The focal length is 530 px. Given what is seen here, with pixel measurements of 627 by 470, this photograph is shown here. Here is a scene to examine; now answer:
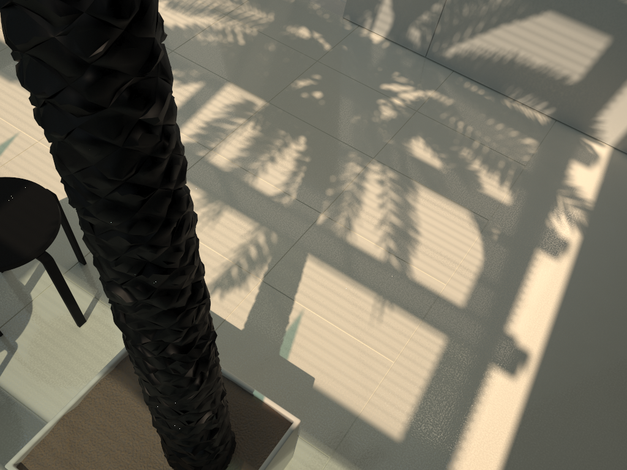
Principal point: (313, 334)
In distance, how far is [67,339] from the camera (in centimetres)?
353

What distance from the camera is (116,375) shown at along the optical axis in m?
2.80

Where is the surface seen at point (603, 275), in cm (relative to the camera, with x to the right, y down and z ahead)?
(232, -47, 427)

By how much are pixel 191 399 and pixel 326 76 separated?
4.38 metres

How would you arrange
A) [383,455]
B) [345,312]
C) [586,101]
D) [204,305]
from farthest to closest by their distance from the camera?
[586,101], [345,312], [383,455], [204,305]

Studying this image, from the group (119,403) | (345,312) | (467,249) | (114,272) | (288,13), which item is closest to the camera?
(114,272)

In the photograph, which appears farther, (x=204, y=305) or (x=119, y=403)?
(x=119, y=403)

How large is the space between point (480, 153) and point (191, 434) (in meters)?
4.02

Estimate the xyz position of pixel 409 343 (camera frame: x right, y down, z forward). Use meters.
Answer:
(0.68, 0.06, 3.78)

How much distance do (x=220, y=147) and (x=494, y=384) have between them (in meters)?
2.95

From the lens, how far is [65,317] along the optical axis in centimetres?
361

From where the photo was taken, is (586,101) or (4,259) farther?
(586,101)

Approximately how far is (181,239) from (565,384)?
131 inches

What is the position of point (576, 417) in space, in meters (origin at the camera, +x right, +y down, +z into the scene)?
(1.78, 0.56, 3.62)

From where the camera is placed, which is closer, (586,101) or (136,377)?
(136,377)

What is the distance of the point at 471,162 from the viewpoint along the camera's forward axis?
477cm

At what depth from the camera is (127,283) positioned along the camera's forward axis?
122 cm

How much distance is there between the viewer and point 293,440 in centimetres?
291

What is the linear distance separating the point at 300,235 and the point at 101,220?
317 centimetres

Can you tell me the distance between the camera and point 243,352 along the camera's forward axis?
11.9 feet

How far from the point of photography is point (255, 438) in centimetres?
269

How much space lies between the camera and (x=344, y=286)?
13.0 feet

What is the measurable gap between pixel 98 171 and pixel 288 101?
14.5 ft
